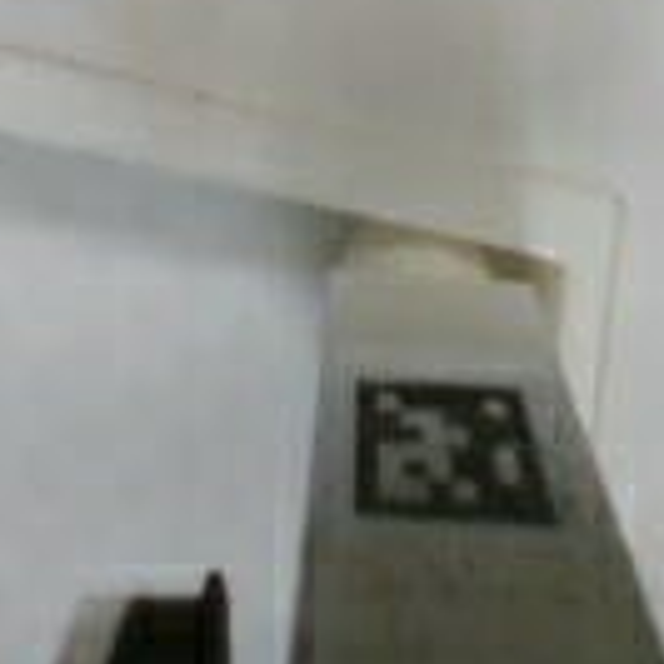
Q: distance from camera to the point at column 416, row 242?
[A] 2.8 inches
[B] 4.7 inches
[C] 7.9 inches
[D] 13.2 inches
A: B
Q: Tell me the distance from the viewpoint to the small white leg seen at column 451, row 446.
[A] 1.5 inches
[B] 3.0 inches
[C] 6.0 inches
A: B
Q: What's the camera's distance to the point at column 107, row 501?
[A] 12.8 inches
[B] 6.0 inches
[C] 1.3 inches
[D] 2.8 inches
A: B
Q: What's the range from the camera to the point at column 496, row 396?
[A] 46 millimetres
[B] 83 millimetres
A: B
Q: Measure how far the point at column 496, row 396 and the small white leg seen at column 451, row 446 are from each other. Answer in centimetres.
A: 0.9 centimetres
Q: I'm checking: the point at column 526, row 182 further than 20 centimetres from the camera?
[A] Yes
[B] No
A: B
